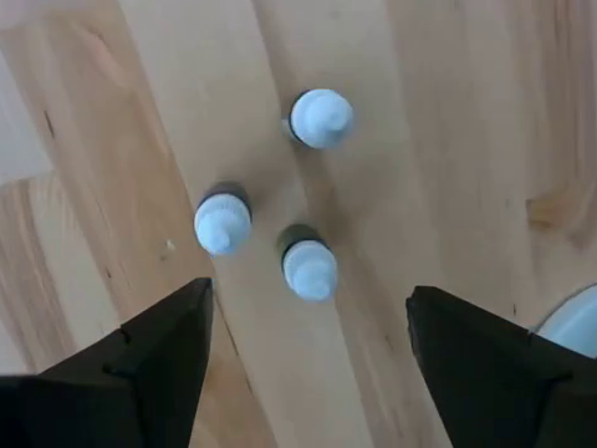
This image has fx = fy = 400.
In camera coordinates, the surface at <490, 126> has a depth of 16.5 cm.
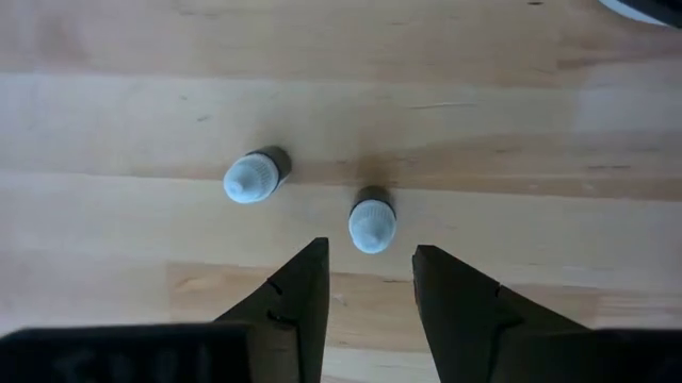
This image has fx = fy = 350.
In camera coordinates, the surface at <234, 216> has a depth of 16.8 cm.
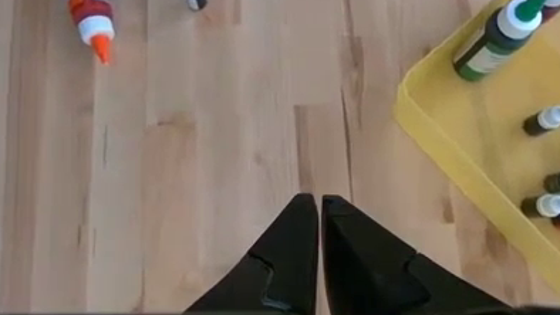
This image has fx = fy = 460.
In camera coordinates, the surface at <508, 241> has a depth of 39.7 cm.
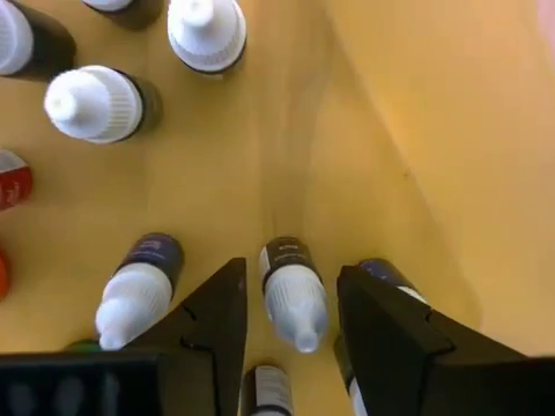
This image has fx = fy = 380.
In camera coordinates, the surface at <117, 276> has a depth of 10.0 cm.
